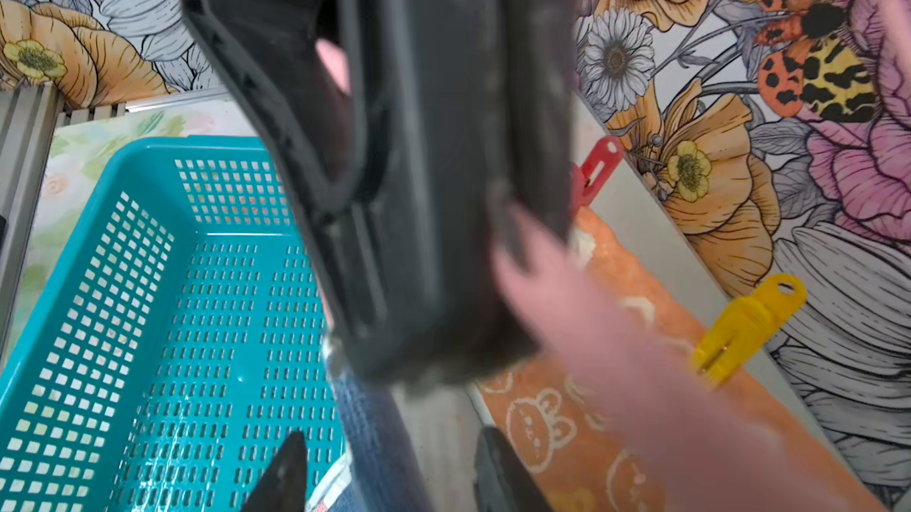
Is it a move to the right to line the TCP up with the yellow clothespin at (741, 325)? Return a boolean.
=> True
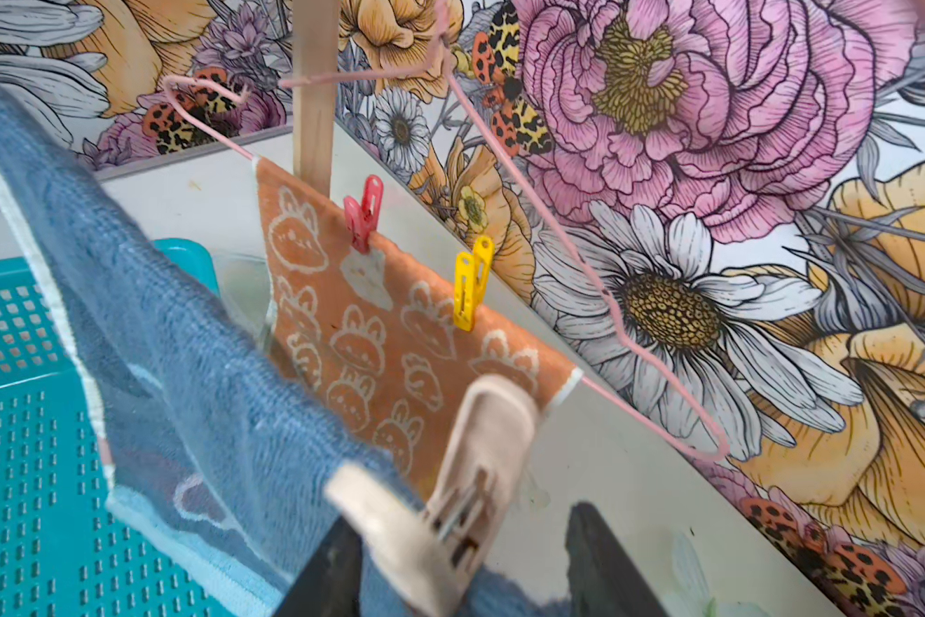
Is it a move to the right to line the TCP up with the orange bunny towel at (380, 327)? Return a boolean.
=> False
